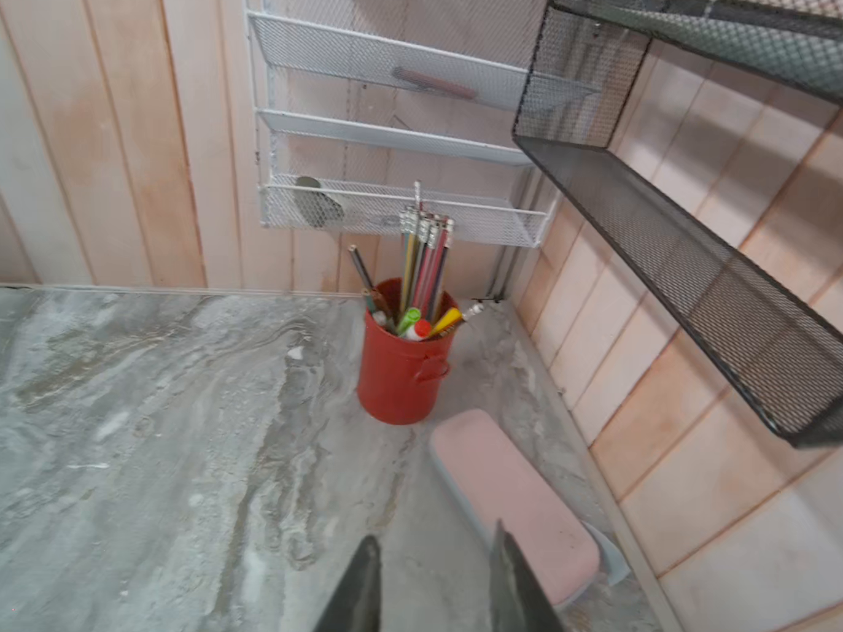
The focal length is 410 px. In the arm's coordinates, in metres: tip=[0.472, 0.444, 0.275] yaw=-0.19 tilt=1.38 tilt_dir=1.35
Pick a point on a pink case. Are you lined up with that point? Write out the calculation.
Pink case: at (512, 503)
Spot straight below the gripper: below the picture
Offset right in the picture ≈ 0.106 m
Offset up in the picture ≈ 0.153 m
Picture right, in the arm's axes = (cos(yaw), sin(yaw)) = (cos(-0.19), sin(-0.19)) = (0.982, -0.189)
Picture up, in the arm's axes = (-sin(yaw), cos(yaw)) = (0.189, 0.982)
Move = offset right × picture right + offset up × picture up = 0.106 × (0.982, -0.189) + 0.153 × (0.189, 0.982) = (0.133, 0.130) m
Goal = tip + move = (0.472, 0.444) + (0.133, 0.130) = (0.605, 0.574) m
Length of the move = √(0.133² + 0.130²) = 0.186 m
Lined up (within 0.02 m)? 0.186 ≥ 0.02, so no
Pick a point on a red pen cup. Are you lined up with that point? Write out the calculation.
Red pen cup: at (404, 376)
Spot straight below the gripper: below the picture
Offset right in the picture ≈ -0.002 m
Offset up in the picture ≈ 0.242 m
Picture right, in the arm's axes = (cos(yaw), sin(yaw)) = (cos(-0.19), sin(-0.19)) = (0.982, -0.189)
Picture up, in the arm's axes = (-sin(yaw), cos(yaw)) = (0.189, 0.982)
Move = offset right × picture right + offset up × picture up = -0.002 × (0.982, -0.189) + 0.242 × (0.189, 0.982) = (0.044, 0.238) m
Goal = tip + move = (0.472, 0.444) + (0.044, 0.238) = (0.516, 0.682) m
Length of the move = √(0.044² + 0.238²) = 0.242 m
Lined up (within 0.02 m)? 0.242 ≥ 0.02, so no
